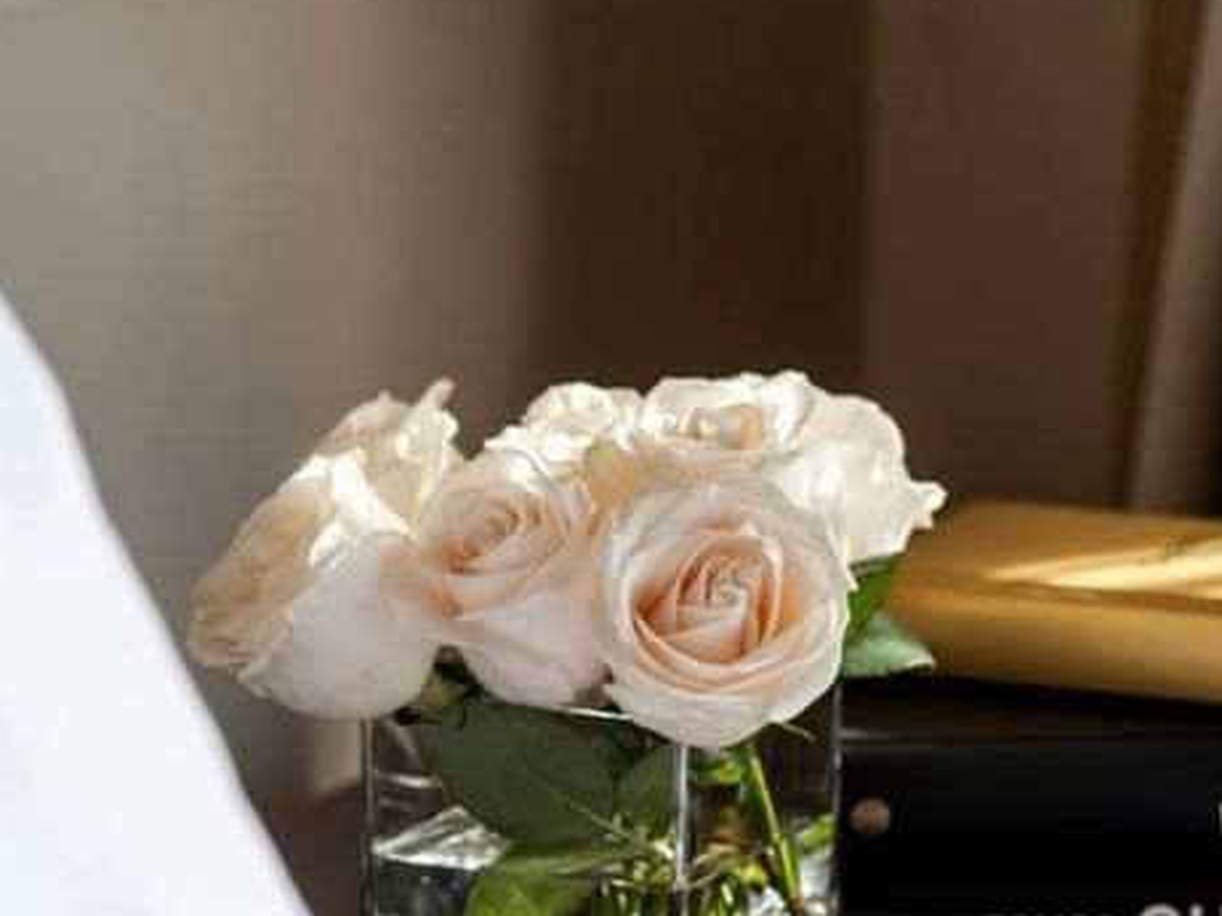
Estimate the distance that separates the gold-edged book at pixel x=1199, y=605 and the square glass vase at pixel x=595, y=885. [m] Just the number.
0.24
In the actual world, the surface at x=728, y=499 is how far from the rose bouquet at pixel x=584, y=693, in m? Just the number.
0.06
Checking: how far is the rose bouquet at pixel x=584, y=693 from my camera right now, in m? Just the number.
1.61
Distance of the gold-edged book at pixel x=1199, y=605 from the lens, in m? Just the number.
1.80
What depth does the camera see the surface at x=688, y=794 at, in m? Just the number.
1.63
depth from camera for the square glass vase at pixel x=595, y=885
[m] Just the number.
1.64
